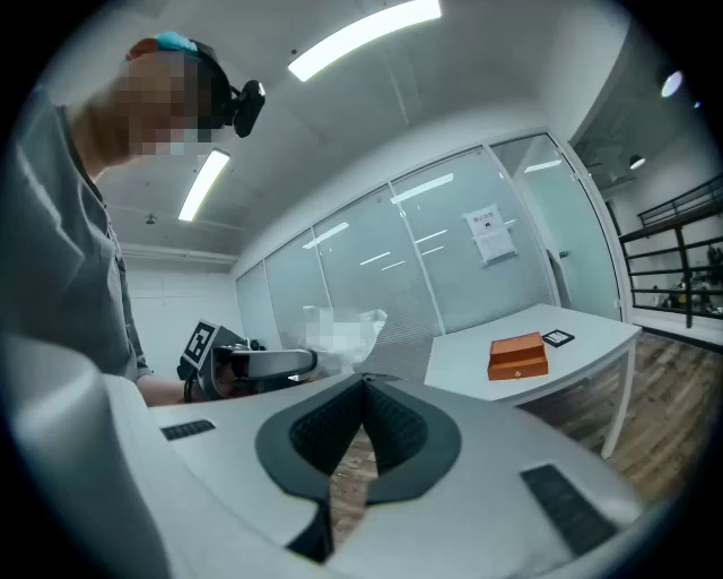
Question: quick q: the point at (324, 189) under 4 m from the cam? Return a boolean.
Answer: true

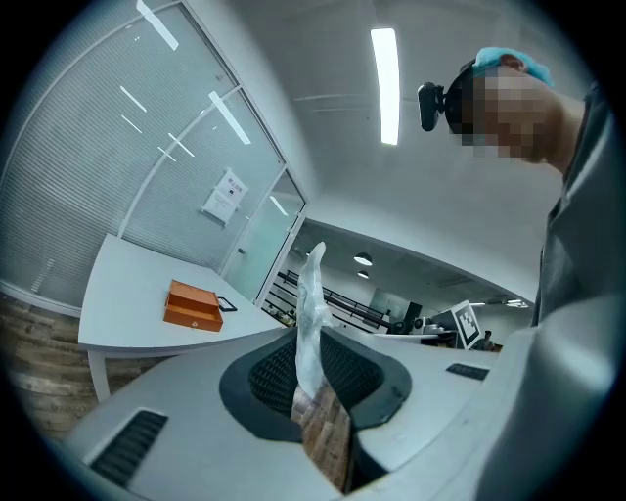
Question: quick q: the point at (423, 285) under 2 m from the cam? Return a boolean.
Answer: false

